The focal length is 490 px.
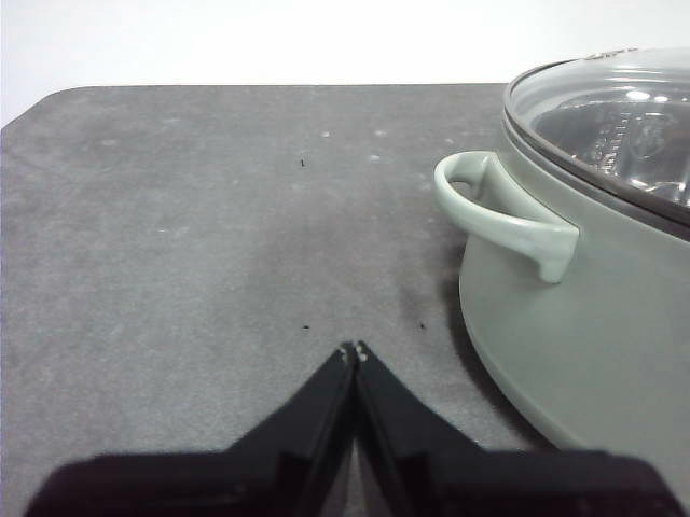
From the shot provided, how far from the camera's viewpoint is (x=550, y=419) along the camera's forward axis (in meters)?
0.212

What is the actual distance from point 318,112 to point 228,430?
1.480ft

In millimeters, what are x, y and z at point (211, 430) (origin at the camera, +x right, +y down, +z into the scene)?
(-69, 84, 240)

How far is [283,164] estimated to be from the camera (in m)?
0.483

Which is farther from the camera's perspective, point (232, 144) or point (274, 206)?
point (232, 144)

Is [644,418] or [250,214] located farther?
[250,214]

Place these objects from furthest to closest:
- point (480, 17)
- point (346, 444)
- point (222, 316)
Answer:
point (480, 17) > point (222, 316) > point (346, 444)

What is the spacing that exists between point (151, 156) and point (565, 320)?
429 mm

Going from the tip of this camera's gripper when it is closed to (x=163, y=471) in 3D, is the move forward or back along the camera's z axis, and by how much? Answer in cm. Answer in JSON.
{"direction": "back", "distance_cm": 7.8}

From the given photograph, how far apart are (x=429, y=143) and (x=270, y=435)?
0.489 metres

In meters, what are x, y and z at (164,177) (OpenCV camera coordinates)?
(-0.174, -0.076, 0.454)

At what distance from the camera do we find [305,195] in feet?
1.418

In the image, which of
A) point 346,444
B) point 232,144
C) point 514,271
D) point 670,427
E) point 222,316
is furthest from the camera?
point 232,144

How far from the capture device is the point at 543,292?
7.70 inches

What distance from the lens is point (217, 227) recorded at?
0.385 meters

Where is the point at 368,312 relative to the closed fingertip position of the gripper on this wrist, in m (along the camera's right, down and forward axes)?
(0.010, 0.007, 0.178)

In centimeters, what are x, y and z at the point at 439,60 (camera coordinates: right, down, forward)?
(12.4, -28.6, 70.8)

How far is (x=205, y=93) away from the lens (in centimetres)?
65.4

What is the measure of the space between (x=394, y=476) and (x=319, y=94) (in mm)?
645

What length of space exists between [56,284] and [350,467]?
23.2cm

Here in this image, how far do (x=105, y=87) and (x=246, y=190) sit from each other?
0.374 metres

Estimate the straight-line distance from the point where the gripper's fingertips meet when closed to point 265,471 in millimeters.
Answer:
79

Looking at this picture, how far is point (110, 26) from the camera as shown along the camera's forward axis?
25.01 inches

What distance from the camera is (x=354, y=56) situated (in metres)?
0.690

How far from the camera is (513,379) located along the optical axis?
22.7cm

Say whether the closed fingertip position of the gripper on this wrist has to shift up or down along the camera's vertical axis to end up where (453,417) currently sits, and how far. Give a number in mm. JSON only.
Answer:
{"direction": "down", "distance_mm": 54}

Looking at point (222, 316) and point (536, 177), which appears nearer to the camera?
point (536, 177)
